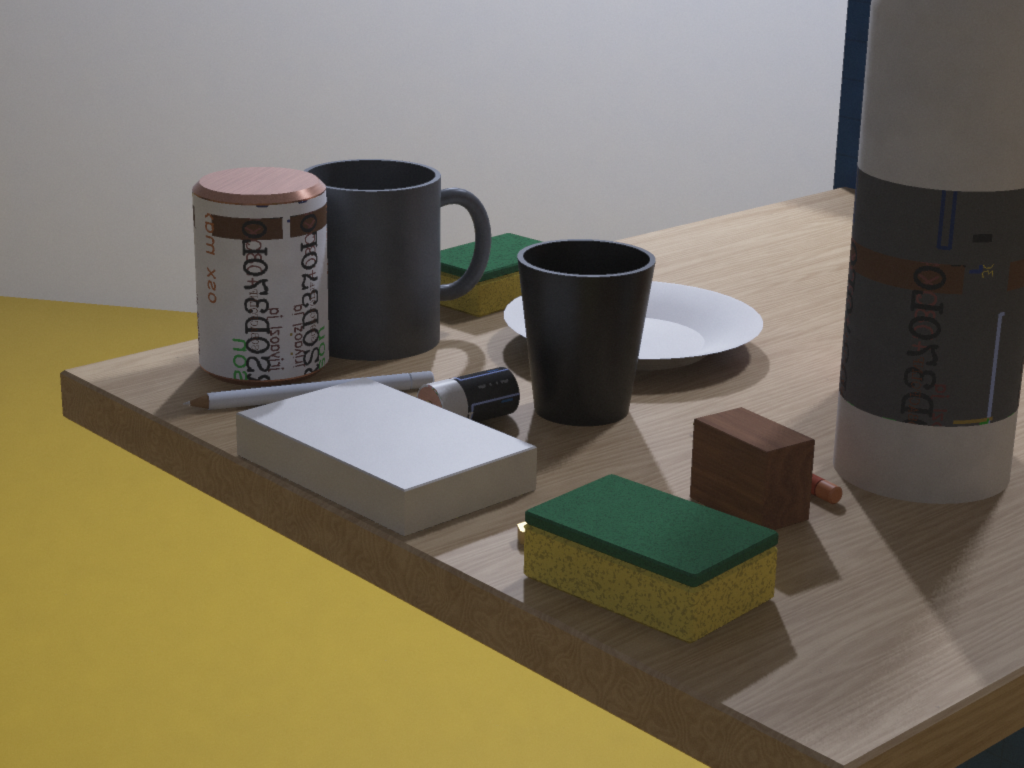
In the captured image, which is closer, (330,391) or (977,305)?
(977,305)

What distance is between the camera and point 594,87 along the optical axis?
11.187 ft

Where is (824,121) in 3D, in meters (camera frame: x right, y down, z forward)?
(0.565, -0.475, 3.341)

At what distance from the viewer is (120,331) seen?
3612 millimetres

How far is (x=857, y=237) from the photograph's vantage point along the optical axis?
888mm

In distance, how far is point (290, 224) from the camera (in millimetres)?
1005

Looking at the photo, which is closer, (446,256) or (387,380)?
(387,380)

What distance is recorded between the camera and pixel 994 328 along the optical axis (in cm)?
86.9

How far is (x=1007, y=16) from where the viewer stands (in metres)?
0.818

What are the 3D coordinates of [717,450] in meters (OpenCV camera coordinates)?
(0.097, 0.031, 0.872)

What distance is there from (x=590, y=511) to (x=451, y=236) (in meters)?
2.790

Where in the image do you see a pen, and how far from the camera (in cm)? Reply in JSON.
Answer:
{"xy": [297, 389], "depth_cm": 100.9}

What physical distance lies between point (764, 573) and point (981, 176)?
0.700 ft

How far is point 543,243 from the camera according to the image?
1.004m

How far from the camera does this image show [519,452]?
88.6 centimetres

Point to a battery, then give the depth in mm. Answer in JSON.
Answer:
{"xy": [475, 394], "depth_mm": 971}

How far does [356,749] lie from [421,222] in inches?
48.14

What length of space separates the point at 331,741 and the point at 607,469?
133.3cm
